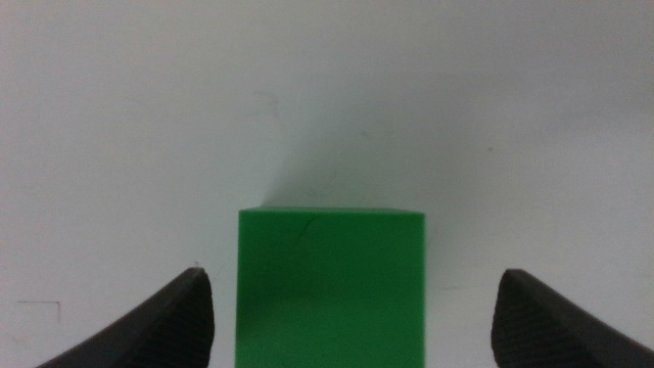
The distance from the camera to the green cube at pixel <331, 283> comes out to 11.3 centimeters.
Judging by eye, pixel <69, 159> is 16.0 centimeters from the camera.
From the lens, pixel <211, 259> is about 16.3 centimeters away.
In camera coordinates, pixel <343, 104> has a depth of 16.7 centimeters.
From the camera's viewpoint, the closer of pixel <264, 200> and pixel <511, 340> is pixel <511, 340>.
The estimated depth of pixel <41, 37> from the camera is 16.1 centimeters.
